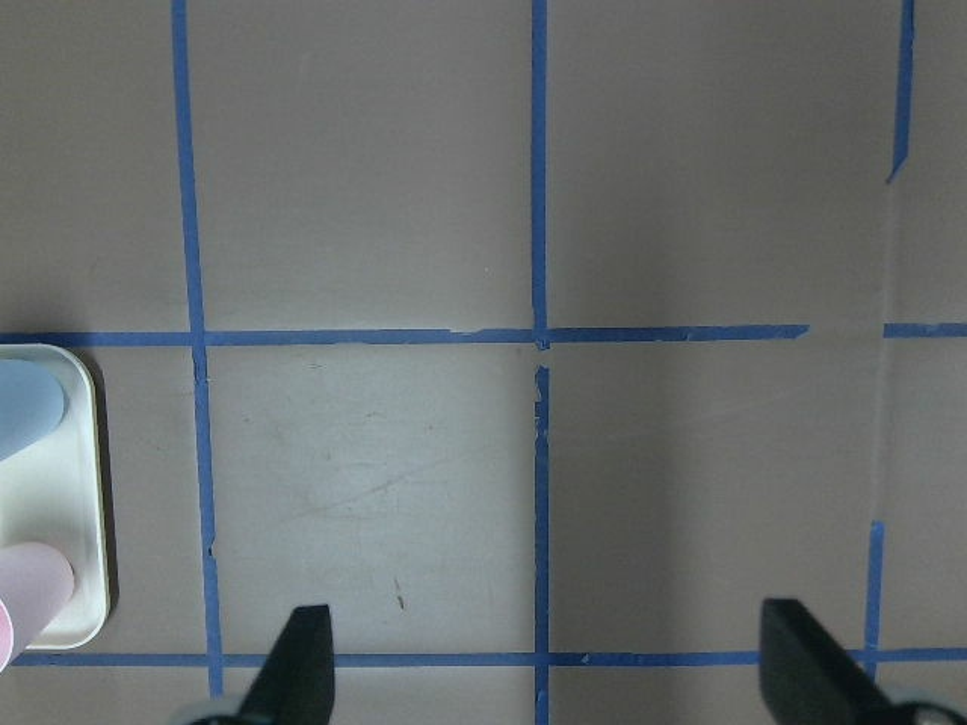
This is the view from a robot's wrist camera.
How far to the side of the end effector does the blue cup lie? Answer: 309 mm to the left or so.
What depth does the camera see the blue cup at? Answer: It's roughly 443 mm from the lens.
